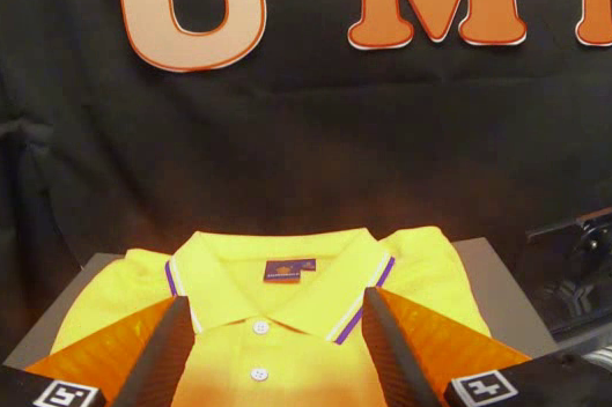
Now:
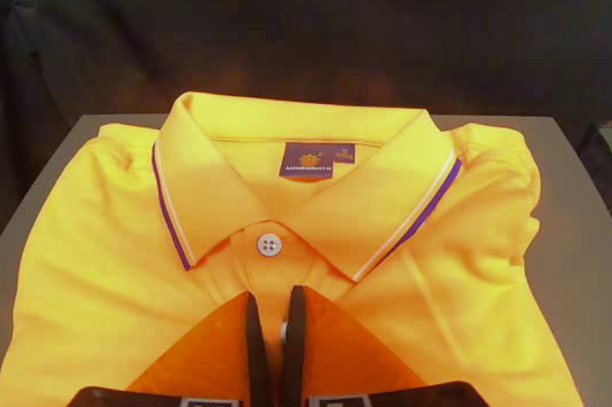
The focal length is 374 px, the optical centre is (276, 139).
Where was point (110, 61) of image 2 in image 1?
[115, 201]
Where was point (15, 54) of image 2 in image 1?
[28, 185]
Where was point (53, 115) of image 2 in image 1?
[61, 248]
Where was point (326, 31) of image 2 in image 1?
[307, 177]
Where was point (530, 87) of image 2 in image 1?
[502, 200]
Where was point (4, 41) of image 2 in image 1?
[18, 170]
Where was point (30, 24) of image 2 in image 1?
[43, 159]
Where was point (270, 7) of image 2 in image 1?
[256, 158]
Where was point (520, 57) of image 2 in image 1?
[487, 175]
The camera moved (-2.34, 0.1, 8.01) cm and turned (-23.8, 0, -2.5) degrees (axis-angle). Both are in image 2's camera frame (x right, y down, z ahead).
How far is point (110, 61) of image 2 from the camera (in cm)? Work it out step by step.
In image 1: (115, 201)
Lens distortion: too large to triangulate
Depth ≈ 72.4 cm
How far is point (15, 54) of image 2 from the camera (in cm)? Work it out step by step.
In image 1: (28, 185)
Lens distortion: too large to triangulate
Depth ≈ 64.8 cm
